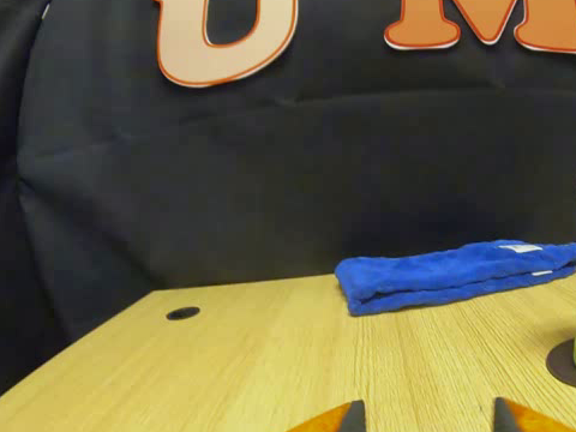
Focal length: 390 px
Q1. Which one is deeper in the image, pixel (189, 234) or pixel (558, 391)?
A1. Looks like pixel (189, 234).

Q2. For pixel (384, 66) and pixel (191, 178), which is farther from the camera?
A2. pixel (191, 178)

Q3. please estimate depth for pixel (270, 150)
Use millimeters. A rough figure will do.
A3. It's roughly 608 mm from the lens.

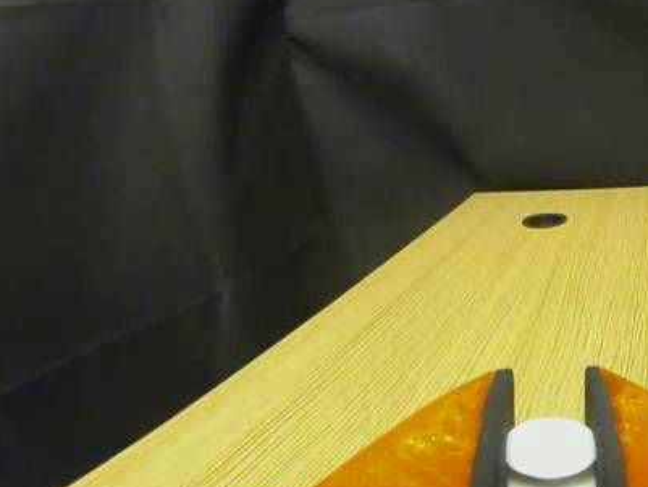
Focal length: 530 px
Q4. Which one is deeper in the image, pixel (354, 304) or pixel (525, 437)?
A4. Looks like pixel (354, 304).

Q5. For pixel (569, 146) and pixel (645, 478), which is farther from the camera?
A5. pixel (569, 146)

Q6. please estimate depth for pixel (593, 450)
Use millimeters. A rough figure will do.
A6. It's roughly 97 mm from the lens.

